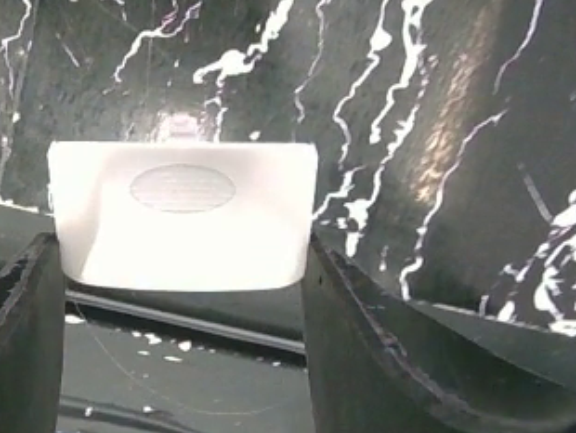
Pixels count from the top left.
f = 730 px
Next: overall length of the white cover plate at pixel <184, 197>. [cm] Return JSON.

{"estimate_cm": 4.9}

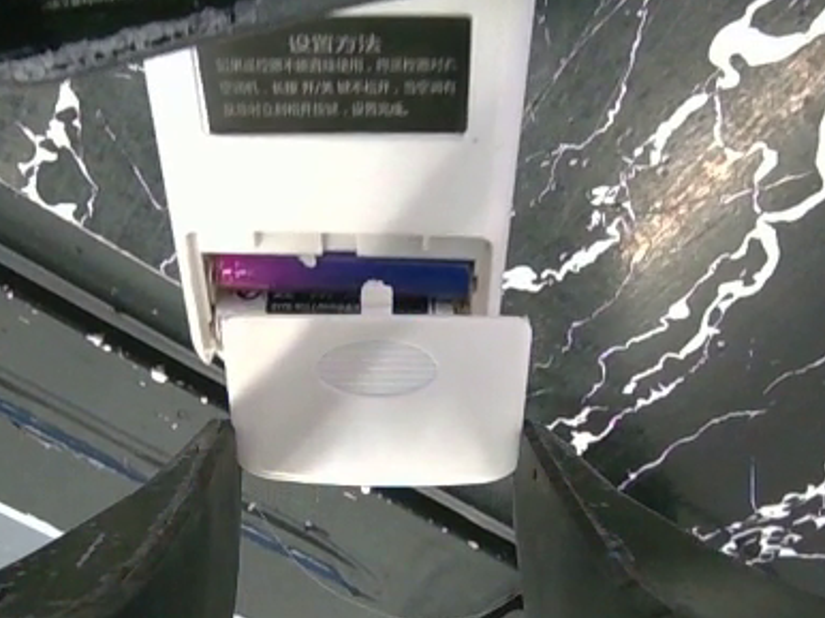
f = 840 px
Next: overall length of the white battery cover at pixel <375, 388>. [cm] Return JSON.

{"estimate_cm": 4.8}

